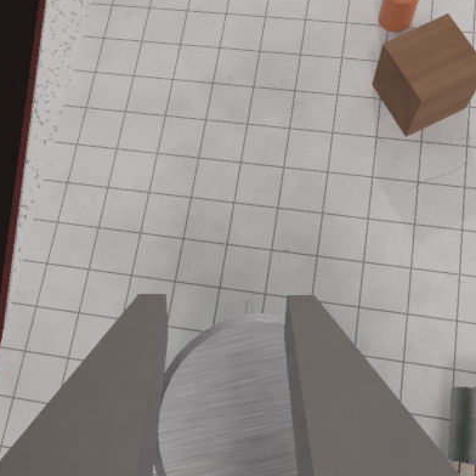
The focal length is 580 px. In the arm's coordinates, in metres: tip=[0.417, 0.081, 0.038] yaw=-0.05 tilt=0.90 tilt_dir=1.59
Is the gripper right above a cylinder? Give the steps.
Cylinder: at (400, 3)
Spot straight below the gripper: (251, 364)
Error right in the picture ≈ 0.068 m
Error up in the picture ≈ 0.166 m
Picture right, in the arm's axes = (cos(yaw), sin(yaw)) = (cos(-0.05), sin(-0.05)) = (0.999, -0.050)
Picture up, in the arm's axes = (-sin(yaw), cos(yaw)) = (0.050, 0.999)
Move = error right * picture right + error up * picture up = 0.068 * (0.999, -0.050) + 0.166 * (0.050, 0.999) = (0.076, 0.162) m
Target = tip + move = (0.417, 0.081) + (0.076, 0.162) = (0.493, 0.243) m
Length of the move = sqrt(0.076^2 + 0.162^2) = 0.179 m
Lined up (within 0.02 m)? 0.179 >= 0.02, so no
